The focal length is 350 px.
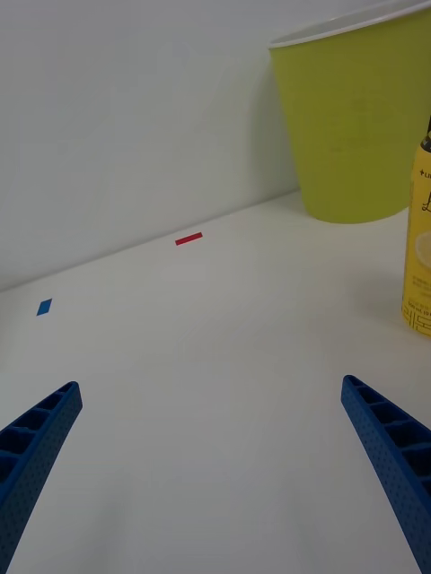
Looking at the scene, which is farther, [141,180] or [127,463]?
[141,180]

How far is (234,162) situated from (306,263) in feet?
0.740

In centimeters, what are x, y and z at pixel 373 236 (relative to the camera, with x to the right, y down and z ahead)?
(20.8, -6.8, 45.8)

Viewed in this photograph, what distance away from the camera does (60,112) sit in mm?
488

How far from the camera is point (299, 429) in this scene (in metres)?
0.273

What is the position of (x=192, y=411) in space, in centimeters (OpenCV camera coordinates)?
(-1.9, 11.0, 31.7)

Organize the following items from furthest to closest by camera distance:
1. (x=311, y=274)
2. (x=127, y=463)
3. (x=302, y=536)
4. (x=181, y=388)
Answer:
(x=311, y=274) → (x=181, y=388) → (x=127, y=463) → (x=302, y=536)

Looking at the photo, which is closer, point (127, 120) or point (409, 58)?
point (409, 58)

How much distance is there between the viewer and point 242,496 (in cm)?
24.2

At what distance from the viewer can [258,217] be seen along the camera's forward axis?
588 mm

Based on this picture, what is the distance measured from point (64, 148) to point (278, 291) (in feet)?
1.233

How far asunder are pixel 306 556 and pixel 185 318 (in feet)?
0.892

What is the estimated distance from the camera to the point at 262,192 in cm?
61.1

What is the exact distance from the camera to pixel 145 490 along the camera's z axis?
0.265m

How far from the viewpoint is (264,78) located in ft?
1.670

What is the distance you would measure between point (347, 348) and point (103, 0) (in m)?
0.495

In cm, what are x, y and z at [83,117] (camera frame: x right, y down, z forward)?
(-18.5, -24.3, 49.6)

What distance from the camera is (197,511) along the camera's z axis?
242 mm

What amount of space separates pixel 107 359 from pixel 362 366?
0.901 feet

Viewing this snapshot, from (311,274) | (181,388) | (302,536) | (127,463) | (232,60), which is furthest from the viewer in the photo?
(232,60)

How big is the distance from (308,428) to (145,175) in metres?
0.445

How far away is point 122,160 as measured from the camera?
1.770ft

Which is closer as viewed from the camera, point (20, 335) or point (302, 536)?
point (302, 536)
